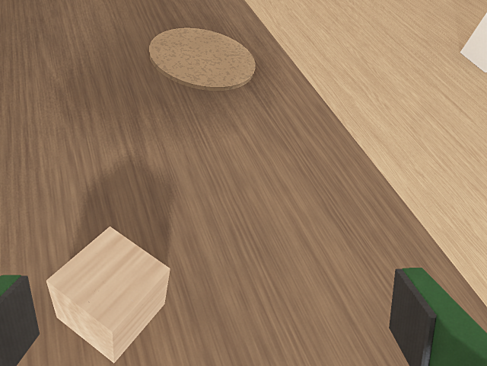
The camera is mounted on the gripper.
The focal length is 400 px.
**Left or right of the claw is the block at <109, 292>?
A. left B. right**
A

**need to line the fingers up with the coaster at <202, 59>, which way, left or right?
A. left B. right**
A

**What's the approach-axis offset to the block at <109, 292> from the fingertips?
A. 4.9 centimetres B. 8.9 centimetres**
A

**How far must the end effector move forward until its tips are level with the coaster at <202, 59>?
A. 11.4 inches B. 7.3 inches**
A

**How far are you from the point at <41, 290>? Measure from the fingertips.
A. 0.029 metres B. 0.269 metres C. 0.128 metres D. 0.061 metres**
C

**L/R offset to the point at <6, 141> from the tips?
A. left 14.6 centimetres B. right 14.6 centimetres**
A

